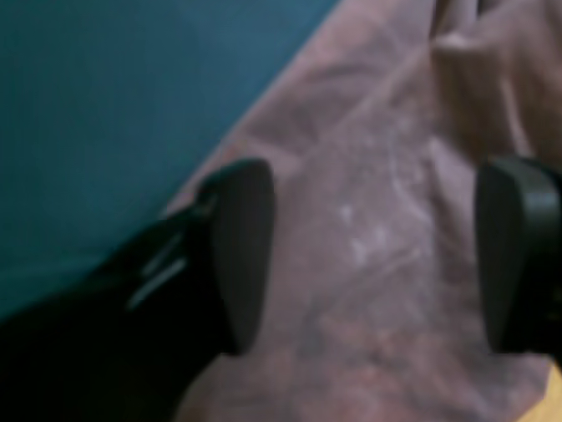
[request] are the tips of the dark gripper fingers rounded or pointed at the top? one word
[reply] rounded
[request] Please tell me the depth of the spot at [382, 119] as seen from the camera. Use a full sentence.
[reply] The range from the camera to the spot at [382, 119] is 178 millimeters.
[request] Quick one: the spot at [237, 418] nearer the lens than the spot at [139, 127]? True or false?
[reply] true
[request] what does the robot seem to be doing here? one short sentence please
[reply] it seems to be handling a piece of crumpled cloth.
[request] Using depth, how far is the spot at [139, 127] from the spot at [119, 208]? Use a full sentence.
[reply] distance from the spot at [139, 127] to the spot at [119, 208] is roughly 33 millimeters
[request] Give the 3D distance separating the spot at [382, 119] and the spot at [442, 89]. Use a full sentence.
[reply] A string stretched from the spot at [382, 119] to the spot at [442, 89] would measure 27 millimeters.
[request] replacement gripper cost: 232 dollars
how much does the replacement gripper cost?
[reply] 232 dollars
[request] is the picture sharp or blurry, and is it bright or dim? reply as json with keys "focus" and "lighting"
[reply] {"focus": "blurry", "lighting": "dim"}
